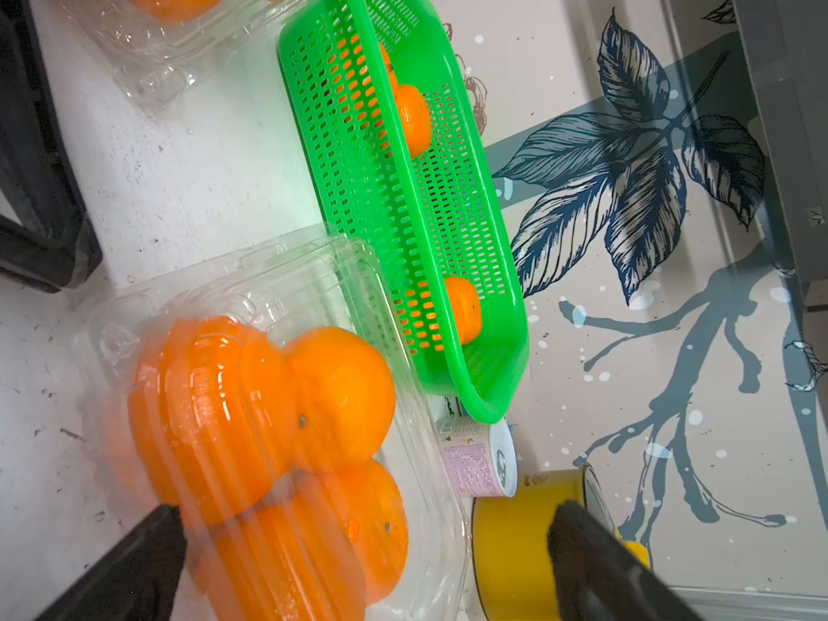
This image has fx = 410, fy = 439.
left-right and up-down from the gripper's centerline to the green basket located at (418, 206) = right by 1.2 inches, up by 0.4 inches
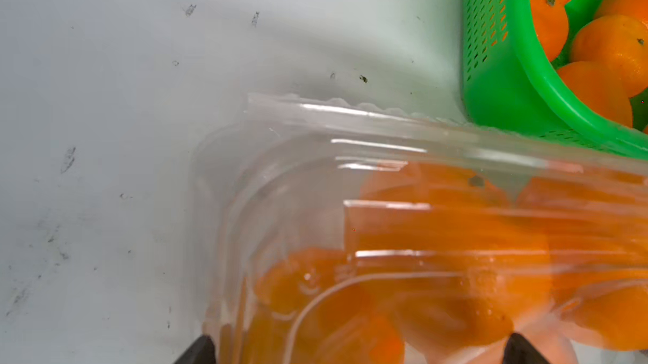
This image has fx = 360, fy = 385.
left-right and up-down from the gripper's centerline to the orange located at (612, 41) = right by 8.9 inches, up by 0.8 inches
